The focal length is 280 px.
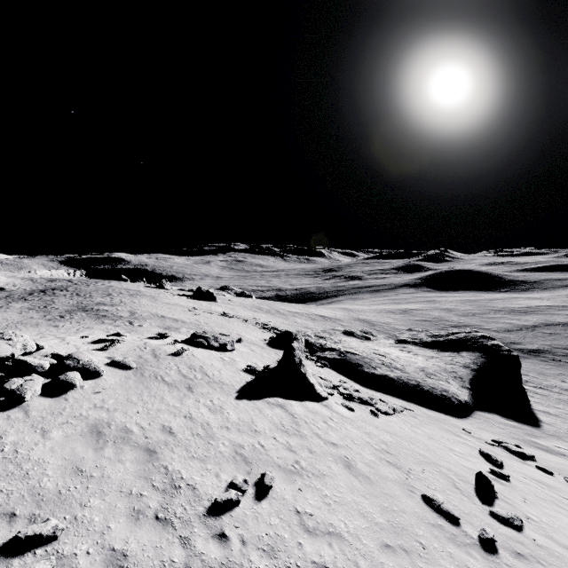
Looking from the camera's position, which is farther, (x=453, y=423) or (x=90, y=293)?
(x=90, y=293)

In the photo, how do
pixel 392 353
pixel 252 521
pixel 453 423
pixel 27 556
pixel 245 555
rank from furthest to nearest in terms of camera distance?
pixel 392 353 > pixel 453 423 > pixel 252 521 > pixel 245 555 > pixel 27 556

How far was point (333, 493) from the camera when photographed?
28.6 ft

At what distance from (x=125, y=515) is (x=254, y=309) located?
173 ft

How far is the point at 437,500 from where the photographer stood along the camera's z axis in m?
9.38

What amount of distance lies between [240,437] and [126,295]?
4306cm

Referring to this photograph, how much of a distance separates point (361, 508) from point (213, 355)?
11.5 meters

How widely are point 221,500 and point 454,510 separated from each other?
7553 mm

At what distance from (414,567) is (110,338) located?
727 inches

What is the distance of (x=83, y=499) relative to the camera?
253 inches

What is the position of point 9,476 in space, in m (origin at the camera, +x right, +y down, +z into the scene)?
(-6.17, 4.32, 6.38)

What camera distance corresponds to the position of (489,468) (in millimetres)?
13102

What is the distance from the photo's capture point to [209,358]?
1664cm

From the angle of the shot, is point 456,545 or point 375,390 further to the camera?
point 375,390

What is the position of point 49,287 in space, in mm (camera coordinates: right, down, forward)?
(-46597, 617, 56375)

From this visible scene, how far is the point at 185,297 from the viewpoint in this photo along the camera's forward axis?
5706cm

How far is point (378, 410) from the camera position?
1730 centimetres

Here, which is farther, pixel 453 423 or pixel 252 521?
pixel 453 423

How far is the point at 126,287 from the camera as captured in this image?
185 ft

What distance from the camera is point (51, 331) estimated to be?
21.6 metres

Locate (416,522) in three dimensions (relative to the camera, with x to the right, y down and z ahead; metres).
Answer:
(3.92, 7.04, 8.39)

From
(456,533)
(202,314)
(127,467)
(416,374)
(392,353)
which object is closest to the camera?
(127,467)

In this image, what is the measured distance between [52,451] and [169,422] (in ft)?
10.7
